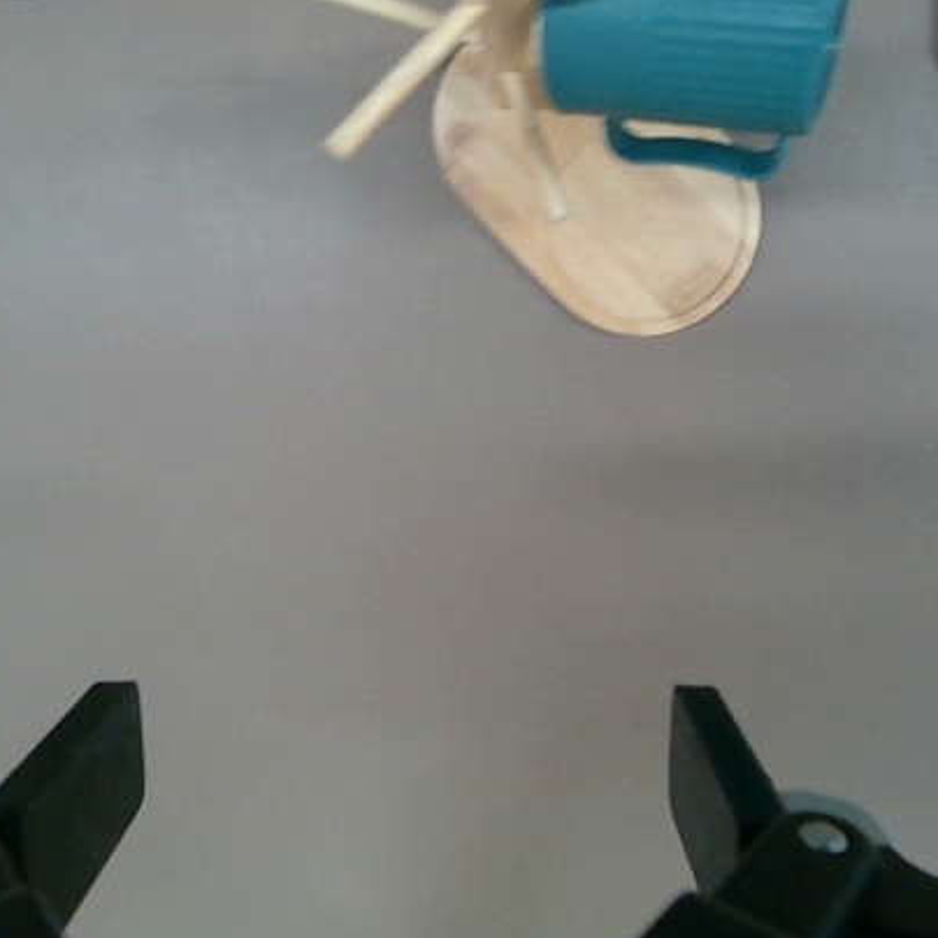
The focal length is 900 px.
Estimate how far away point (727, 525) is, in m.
0.583
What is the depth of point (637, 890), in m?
0.625
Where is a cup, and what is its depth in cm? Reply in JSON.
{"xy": [695, 10], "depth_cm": 29.9}
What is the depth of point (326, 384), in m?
0.578
